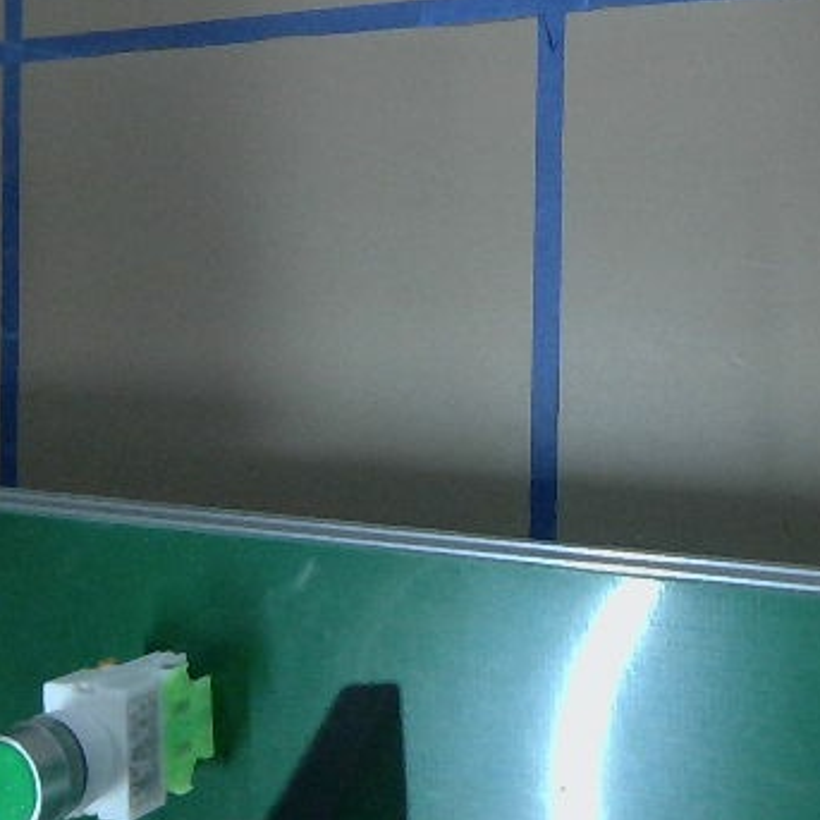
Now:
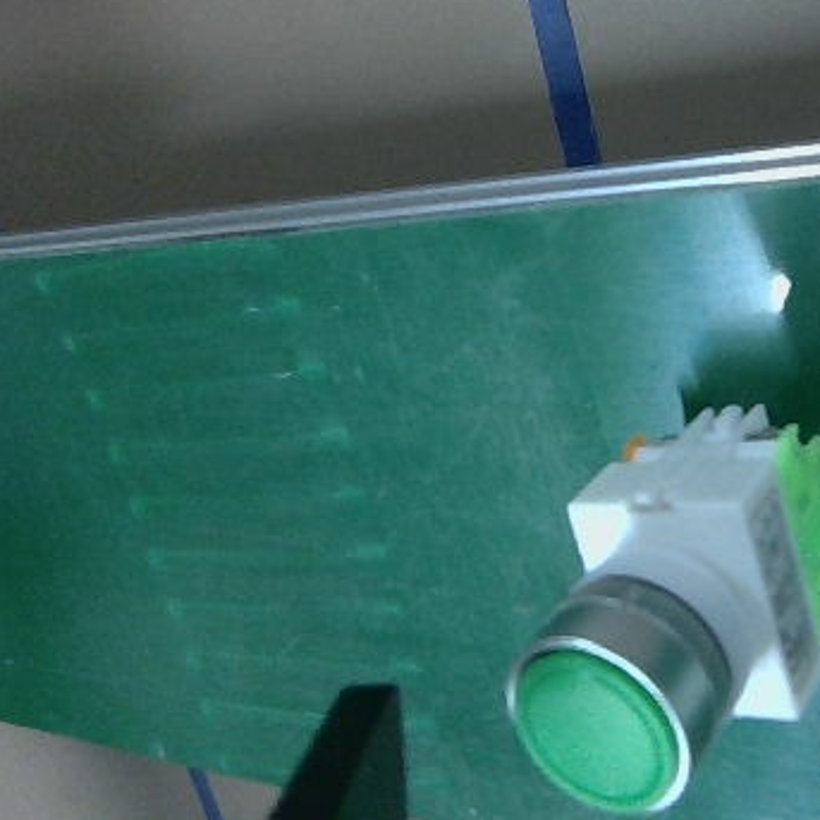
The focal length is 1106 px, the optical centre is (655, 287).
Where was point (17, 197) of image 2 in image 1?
[45, 461]
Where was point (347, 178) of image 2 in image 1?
[353, 505]
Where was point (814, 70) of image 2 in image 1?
[717, 504]
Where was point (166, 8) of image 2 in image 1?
[246, 351]
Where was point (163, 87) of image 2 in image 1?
[221, 405]
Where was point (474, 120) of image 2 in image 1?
[468, 485]
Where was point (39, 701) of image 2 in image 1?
out of view
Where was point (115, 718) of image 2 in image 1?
out of view
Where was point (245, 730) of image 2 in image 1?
out of view
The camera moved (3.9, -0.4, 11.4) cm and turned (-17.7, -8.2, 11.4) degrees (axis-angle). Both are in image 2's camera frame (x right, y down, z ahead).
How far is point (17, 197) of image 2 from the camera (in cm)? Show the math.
In image 1: (45, 461)
Lens distortion: small
Corrected for the turn = (45, 461) rotated by (17.7, 8.2, -11.4) degrees = (254, 212)
Parallax in x = 254 − 17 = 237 px
Pixels from centre = 254 − 655 = -401 px
Depth = (focal length × move right − pixels from centre × move ahead) ÷ parallax = (1106 × 3.9 − (-401) × 11.4) ÷ 237 = (4313.4 − (-4571.4)) ÷ 237 = 8884.8 ÷ 237 = 37.5 cm
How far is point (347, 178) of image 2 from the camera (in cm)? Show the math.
In image 1: (353, 505)
Lens distortion: small
Corrected for the turn = (353, 505) rotated by (17.7, 8.2, -11.4) degrees = (535, 198)
Parallax in x = 535 − 347 = 188 px
Pixels from centre = 535 − 655 = -120 px
Depth = (focal length × move right − pixels from centre × move ahead) ÷ parallax = (1106 × 3.9 − (-120) × 11.4) ÷ 188 = (4313.4 − (-1368)) ÷ 188 = 5681.4 ÷ 188 = 30.2 cm
